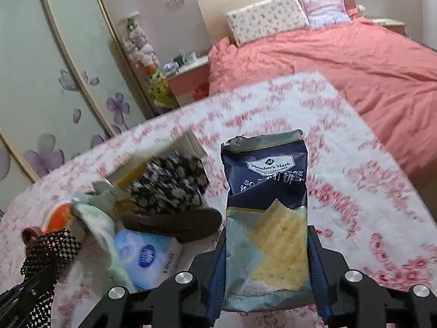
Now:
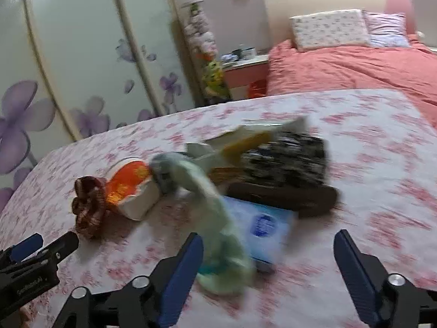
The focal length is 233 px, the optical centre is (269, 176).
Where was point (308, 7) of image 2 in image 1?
[242, 1]
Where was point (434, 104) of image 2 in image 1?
[380, 75]
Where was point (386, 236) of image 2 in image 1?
hidden
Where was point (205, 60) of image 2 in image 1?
[148, 74]
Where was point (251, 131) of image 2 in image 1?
[140, 158]
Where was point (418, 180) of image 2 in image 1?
[322, 175]
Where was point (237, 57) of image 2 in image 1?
[178, 64]
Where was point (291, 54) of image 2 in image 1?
[230, 50]
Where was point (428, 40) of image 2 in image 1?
[370, 12]
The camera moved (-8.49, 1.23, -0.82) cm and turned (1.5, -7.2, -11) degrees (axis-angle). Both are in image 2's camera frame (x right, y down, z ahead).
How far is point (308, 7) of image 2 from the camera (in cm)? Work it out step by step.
Same point in image 1: (242, 1)
Lens distortion: too large to triangulate
Estimated depth: about 165.8 cm
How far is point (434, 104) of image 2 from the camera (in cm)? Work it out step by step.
Same point in image 1: (380, 75)
Lens distortion: too large to triangulate
Estimated depth: about 83.7 cm
